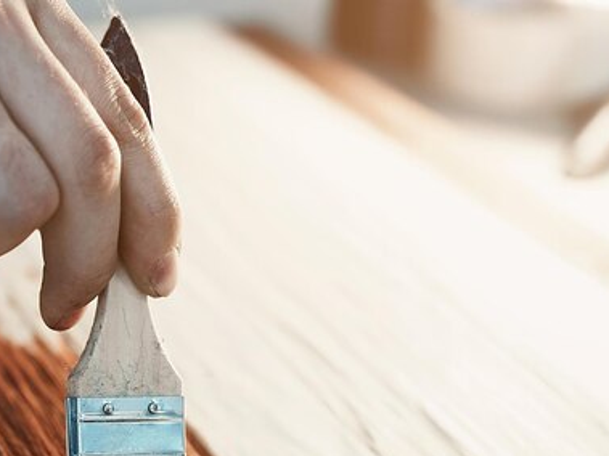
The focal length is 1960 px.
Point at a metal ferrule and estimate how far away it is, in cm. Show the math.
Pixel: (126, 445)
Endpoints: (68, 445), (183, 443)
Apparent span = sqrt((183 - 68)^2 + (445 - 443)^2) = 115 px
Actual span ≈ 3.7 cm
Distance from the camera = focal length * actual span / apparent span = 1960 * 3.7 / 115 = 63.1 cm
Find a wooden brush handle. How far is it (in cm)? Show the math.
Pixel: (122, 302)
Endpoints: (122, 23), (122, 395)
Apparent span = 395 - 23 = 372 px
Actual span ≈ 12.0 cm
Distance from the camera = focal length * actual span / apparent span = 1960 * 12.0 / 372 = 63.2 cm
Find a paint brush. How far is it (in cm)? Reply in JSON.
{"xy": [129, 440], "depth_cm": 62.8}
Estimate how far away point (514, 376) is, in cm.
74.1
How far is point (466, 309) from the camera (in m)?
0.79
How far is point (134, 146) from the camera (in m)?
0.62
